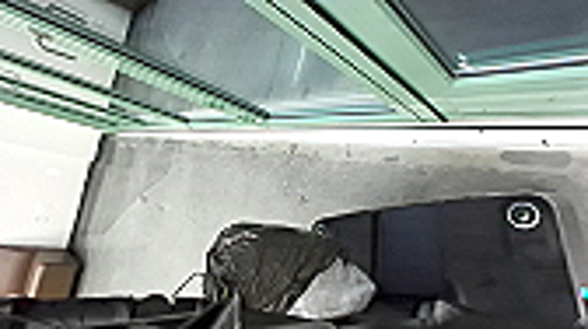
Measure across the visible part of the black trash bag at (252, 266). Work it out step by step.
Real size ≈ 23.7 cm
Endpoints: (207, 261), (318, 274)
Size in pixels = √((318 - 207)² + (274 - 261)²) = 112 px
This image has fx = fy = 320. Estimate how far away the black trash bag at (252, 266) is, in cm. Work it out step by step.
Depth = focal length · real size / size in pixels = 320 · 23.7 / 112 = 67.7 cm
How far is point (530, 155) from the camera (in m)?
0.861
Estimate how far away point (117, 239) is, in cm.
282.3
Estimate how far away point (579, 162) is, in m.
0.789
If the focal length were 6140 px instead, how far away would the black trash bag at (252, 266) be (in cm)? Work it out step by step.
Depth = focal length · real size / size in pixels = 6140 · 23.7 / 112 = 1299.3 cm
